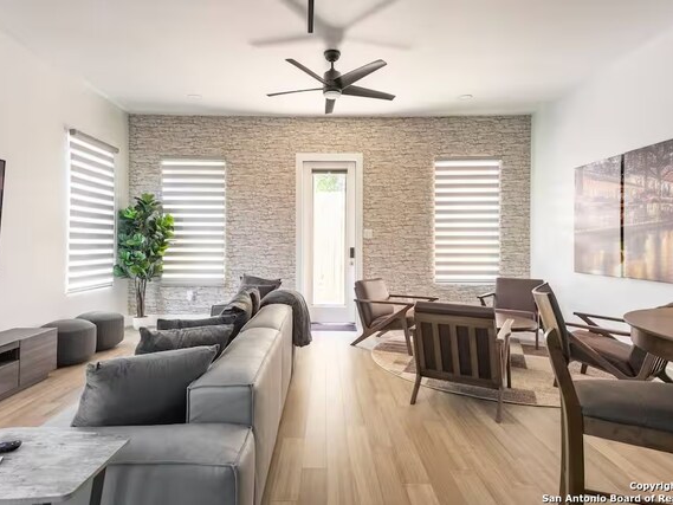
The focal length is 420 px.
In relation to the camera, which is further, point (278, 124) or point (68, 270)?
point (278, 124)

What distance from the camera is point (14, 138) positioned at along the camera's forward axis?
380 cm

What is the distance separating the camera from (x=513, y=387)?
140 inches

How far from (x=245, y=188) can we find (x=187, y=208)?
0.88 m

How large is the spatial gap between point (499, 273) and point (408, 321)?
7.38 ft

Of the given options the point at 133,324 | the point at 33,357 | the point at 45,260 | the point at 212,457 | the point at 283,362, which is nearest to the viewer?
the point at 212,457

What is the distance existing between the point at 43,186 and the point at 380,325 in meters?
3.74

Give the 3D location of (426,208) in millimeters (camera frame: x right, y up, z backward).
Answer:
(1279, 622, -5966)

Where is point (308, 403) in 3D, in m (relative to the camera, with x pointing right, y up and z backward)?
(-0.21, -1.14, -3.15)

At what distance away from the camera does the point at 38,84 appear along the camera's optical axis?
4.11 metres

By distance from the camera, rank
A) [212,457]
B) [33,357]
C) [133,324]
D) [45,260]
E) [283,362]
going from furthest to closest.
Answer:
[133,324]
[45,260]
[33,357]
[283,362]
[212,457]

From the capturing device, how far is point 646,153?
3769mm

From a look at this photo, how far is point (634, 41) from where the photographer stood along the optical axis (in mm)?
3789

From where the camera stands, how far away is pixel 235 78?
4.60 meters

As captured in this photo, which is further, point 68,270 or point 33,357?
point 68,270

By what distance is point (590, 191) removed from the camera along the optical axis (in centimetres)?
462

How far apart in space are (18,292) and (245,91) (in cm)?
316

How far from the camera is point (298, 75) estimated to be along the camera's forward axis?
178 inches

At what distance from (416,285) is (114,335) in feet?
12.8

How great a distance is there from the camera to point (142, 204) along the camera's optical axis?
556cm

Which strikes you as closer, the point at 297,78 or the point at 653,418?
the point at 653,418

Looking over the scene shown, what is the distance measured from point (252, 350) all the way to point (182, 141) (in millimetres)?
4789

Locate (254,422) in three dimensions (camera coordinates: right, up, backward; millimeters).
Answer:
(-312, -652, -1603)
